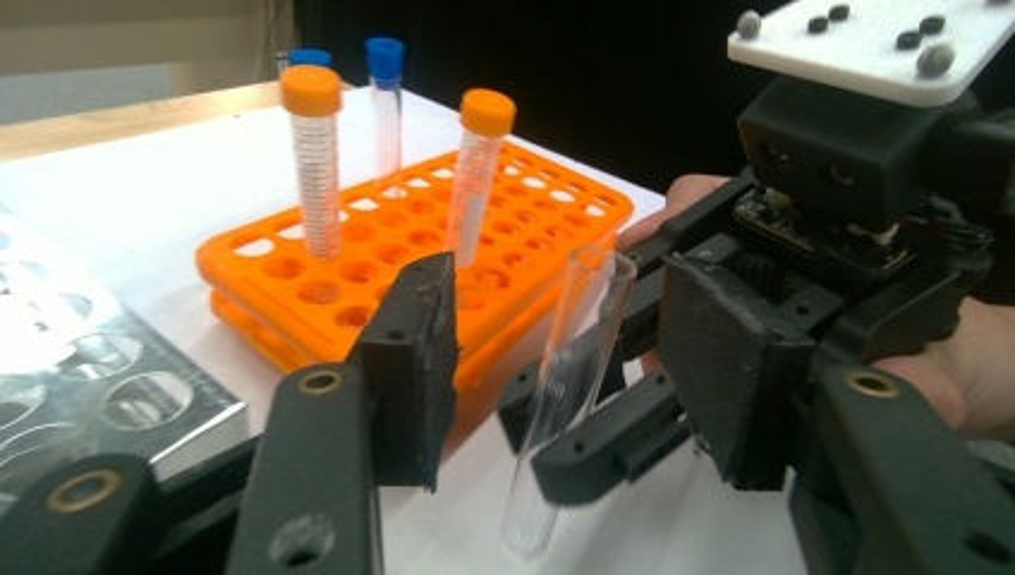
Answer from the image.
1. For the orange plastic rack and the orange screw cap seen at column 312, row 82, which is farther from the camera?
the orange plastic rack
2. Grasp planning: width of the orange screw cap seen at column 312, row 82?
2.0 centimeters
